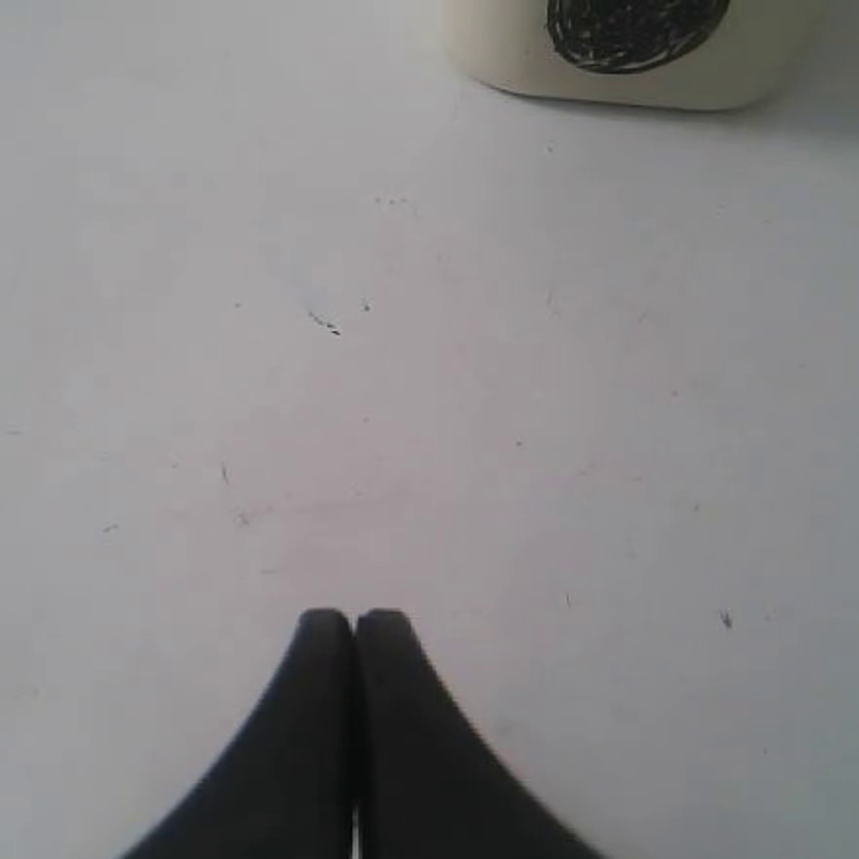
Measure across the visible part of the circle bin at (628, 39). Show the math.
Real span ≈ 13.9 cm
Opposite edges: (450, 54), (797, 54)
Span in pixels = 797 - 450 = 347 px
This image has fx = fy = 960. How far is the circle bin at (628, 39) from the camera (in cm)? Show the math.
Depth = focal length × real span / span in pixels = 960 × 13.9 / 347 = 38.5 cm
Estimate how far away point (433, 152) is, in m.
0.38
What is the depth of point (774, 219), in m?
0.36
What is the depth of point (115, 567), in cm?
24.8
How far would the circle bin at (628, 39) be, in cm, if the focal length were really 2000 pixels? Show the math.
Depth = focal length × real span / span in pixels = 2000 × 13.9 / 347 = 80.1 cm
